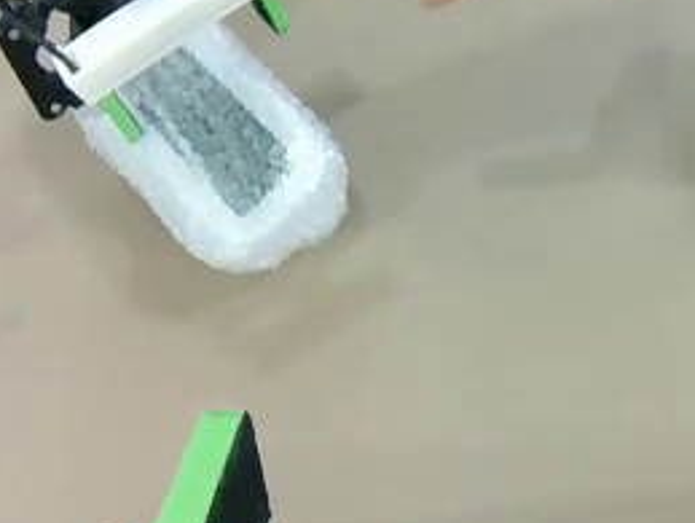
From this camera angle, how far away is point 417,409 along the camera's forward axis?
462 mm

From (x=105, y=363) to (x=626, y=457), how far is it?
26.6 centimetres

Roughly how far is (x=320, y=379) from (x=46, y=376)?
5.94 inches

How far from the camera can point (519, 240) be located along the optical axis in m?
0.492

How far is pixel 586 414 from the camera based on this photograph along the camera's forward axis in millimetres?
444

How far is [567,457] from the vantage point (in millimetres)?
437

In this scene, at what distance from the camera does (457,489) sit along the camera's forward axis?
0.440 metres

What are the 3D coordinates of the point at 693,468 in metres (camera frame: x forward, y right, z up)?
(0.421, 0.154, -0.097)

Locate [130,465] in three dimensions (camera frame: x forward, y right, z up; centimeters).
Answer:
(47.8, -11.0, -10.2)

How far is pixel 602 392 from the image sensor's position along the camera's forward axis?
448 mm

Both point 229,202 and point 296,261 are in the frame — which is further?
point 296,261

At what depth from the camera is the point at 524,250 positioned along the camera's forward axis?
490 millimetres

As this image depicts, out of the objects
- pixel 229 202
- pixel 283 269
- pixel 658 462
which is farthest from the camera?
pixel 283 269

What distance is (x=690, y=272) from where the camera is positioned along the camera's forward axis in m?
0.465

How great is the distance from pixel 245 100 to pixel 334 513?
0.676 feet

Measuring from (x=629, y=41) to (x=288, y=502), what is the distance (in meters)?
0.317

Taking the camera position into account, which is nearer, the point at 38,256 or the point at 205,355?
the point at 205,355

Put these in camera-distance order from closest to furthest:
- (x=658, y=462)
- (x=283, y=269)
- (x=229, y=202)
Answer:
(x=658, y=462) < (x=229, y=202) < (x=283, y=269)

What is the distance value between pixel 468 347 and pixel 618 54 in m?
0.195

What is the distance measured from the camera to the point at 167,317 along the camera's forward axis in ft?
1.681

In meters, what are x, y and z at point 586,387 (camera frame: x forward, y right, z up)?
(0.450, 0.111, -0.061)

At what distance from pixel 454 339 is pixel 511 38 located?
7.46 inches
